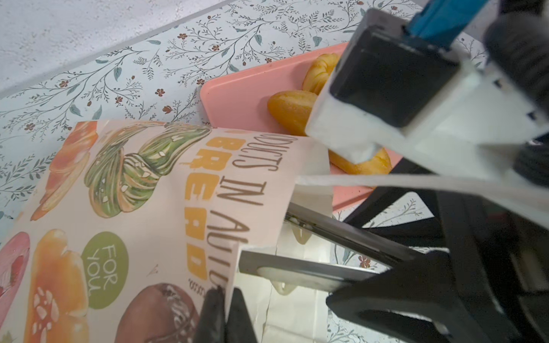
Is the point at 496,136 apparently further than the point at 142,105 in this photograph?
No

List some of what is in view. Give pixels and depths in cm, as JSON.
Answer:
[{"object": "paper bag", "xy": [116, 226], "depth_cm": 13.2}]

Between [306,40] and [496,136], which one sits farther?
[306,40]

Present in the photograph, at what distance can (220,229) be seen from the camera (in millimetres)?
108

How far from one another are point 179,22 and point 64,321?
54.5 centimetres

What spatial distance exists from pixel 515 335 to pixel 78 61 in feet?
1.98

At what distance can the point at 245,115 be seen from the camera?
417mm

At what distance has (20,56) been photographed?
1.194 feet

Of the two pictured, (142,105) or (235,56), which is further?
(235,56)

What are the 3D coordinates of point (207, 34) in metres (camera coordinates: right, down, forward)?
(-0.138, -0.262, 0.495)

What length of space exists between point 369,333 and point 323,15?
1.814 ft

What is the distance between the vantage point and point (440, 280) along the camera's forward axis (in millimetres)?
113

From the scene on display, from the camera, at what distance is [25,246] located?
0.15m

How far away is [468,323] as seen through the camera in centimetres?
10.6

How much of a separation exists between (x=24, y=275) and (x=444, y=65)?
23.8cm

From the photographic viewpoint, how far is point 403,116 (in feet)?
0.33

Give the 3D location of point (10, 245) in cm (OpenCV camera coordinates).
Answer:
(-18.8, 5.1, 15.3)

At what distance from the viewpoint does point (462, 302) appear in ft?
0.34
